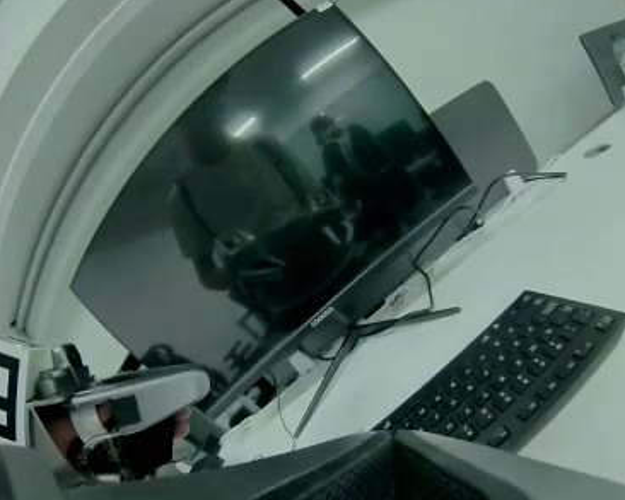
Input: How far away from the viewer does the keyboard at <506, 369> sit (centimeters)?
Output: 15.4
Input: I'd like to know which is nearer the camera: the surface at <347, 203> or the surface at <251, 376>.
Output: surface at <347, 203>
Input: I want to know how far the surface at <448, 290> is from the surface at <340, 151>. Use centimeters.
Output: 26.9
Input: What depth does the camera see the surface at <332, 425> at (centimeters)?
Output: 31.5
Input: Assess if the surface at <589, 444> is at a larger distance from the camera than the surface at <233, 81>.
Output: No.
